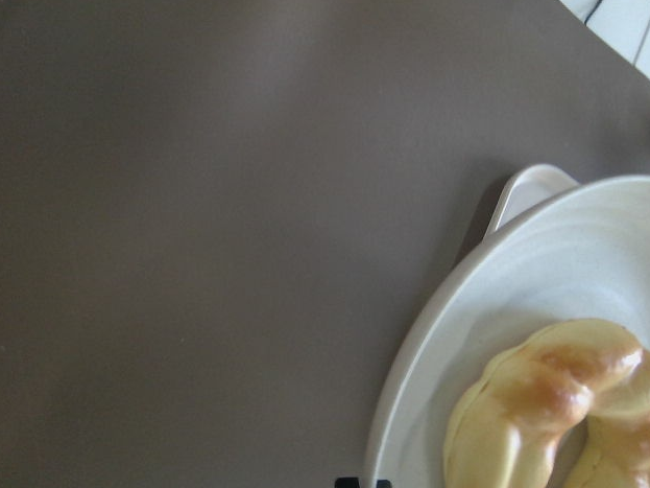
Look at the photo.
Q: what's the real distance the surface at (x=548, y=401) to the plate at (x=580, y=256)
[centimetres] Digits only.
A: 5.9
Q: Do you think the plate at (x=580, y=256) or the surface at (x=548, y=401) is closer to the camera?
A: surface at (x=548, y=401)
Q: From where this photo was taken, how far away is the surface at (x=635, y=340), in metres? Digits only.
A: 0.161
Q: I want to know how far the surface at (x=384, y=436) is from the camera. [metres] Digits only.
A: 0.155
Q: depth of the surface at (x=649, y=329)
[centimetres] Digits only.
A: 19.5
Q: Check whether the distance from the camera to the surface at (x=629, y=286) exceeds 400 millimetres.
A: no
